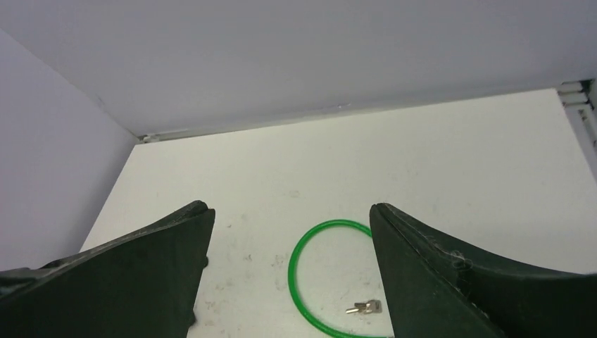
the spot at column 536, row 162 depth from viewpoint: 51.4 cm.
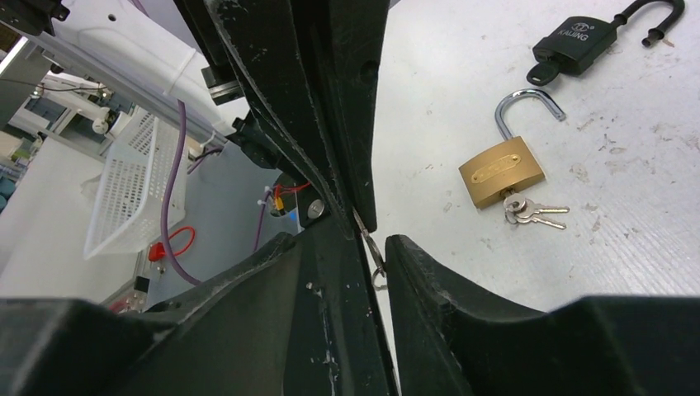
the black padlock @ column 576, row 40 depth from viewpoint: 34.2 cm.
